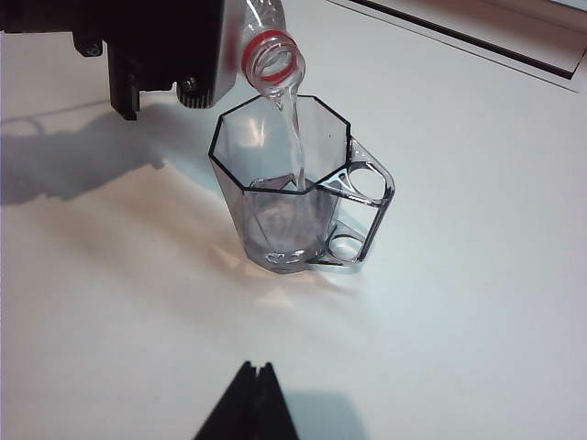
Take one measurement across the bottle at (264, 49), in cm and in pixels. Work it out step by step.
Physical size ≈ 2.8 cm
Edge pixels: (241, 49), (298, 49)
Apparent size = 298 - 241 = 57 px
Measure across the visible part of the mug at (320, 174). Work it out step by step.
Physical size ≈ 8.9 cm
Edge pixels: (229, 209), (372, 155)
Apparent size = sqrt((372 - 229)^2 + (209 - 155)^2) = 153 px
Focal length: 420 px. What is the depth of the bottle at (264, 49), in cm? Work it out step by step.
Depth = focal length * physical size / apparent size = 420 * 2.8 / 57 = 20.6 cm
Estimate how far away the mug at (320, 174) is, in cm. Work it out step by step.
Depth = focal length * physical size / apparent size = 420 * 8.9 / 153 = 24.4 cm
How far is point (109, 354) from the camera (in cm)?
26.2
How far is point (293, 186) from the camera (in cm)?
30.8
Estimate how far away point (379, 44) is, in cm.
45.6
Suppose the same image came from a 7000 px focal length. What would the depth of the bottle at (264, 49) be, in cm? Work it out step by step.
Depth = focal length * physical size / apparent size = 7000 * 2.8 / 57 = 343.9 cm
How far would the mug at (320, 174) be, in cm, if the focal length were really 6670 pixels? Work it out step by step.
Depth = focal length * physical size / apparent size = 6670 * 8.9 / 153 = 388.0 cm
